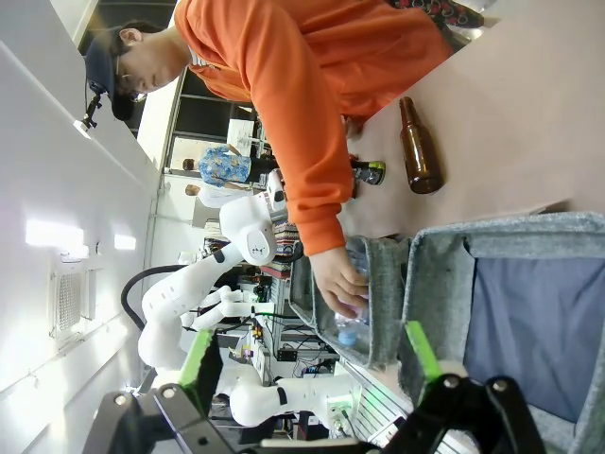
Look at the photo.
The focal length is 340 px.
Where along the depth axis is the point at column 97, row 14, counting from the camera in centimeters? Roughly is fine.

401 cm.

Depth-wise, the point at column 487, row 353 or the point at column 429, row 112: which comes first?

The point at column 487, row 353.

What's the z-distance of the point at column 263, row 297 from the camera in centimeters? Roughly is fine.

281 cm.

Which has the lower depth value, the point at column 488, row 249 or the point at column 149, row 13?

The point at column 488, row 249.

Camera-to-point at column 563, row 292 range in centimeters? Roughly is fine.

27 cm.

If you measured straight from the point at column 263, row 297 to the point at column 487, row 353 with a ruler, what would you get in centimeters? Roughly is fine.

254 cm.

